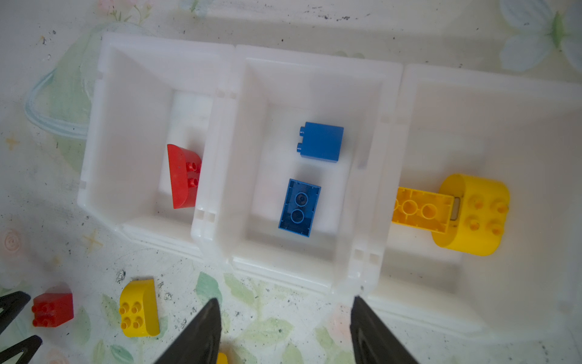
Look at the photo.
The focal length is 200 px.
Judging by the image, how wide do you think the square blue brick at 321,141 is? about 3.9 cm
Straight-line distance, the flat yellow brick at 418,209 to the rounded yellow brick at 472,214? about 3.6 cm
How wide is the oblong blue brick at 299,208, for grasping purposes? about 3.2 cm
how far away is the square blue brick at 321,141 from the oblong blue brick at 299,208 about 6.5 cm
